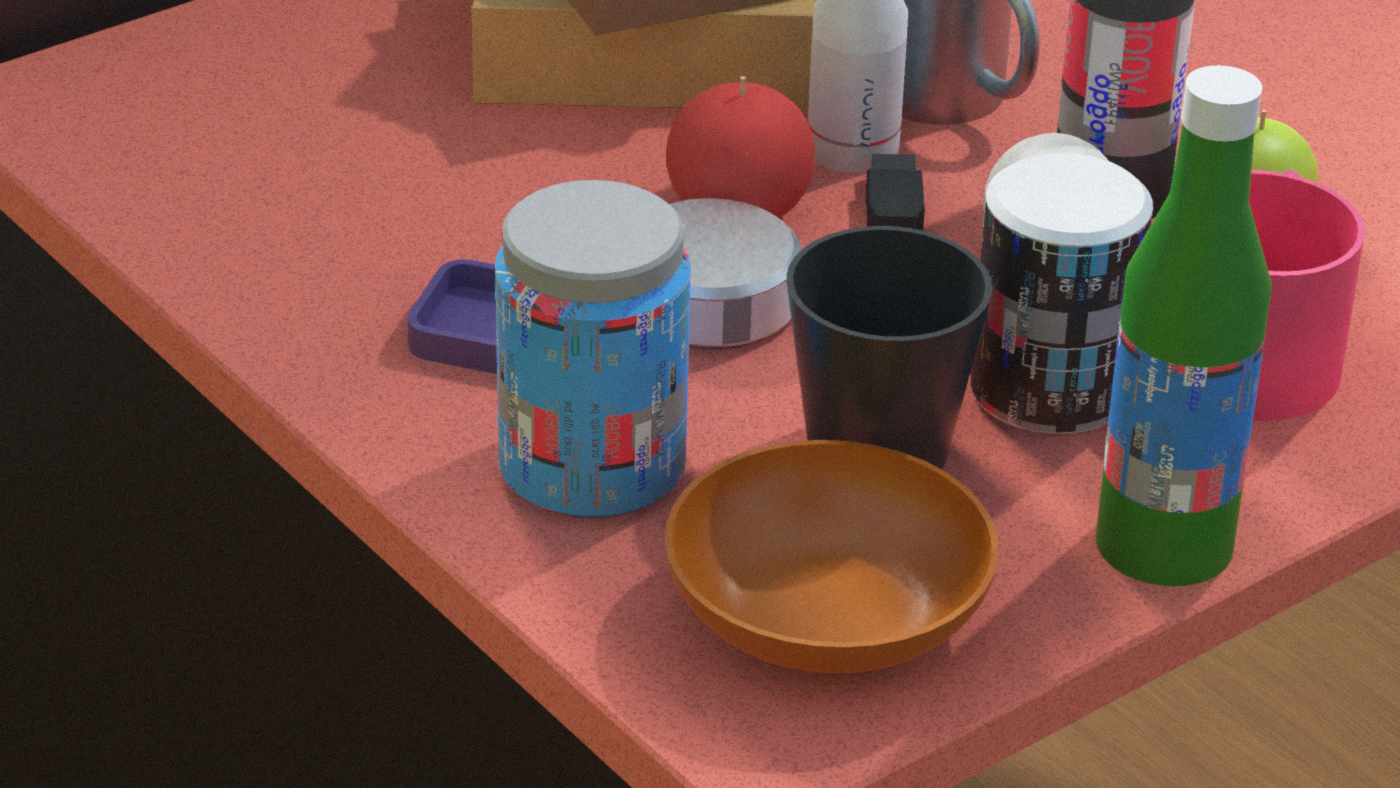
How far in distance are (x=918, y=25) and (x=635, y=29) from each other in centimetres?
14.5

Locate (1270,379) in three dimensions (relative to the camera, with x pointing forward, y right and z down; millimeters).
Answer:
(1538, 259, -7)

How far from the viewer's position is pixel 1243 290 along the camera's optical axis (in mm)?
1372

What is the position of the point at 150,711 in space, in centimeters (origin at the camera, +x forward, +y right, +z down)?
(211.8, -34.4, 19.9)

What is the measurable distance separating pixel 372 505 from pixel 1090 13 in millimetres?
426

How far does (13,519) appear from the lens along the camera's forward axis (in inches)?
77.60

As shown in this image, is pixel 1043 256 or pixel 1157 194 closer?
pixel 1043 256

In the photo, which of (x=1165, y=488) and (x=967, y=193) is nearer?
(x=1165, y=488)

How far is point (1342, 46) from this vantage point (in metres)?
1.834

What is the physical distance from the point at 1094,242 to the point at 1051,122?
11.73 inches

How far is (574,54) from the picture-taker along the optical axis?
5.732 feet

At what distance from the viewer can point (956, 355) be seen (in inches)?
57.42

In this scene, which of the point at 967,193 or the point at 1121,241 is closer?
the point at 1121,241

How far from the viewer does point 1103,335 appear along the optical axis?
1506 millimetres

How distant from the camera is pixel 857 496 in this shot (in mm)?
1467

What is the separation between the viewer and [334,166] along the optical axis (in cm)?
171.2

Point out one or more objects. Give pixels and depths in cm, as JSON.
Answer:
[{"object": "bottle", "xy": [1189, 352], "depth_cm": 138.1}, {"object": "cup", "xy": [885, 371], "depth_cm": 145.0}]

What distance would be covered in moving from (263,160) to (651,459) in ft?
1.151
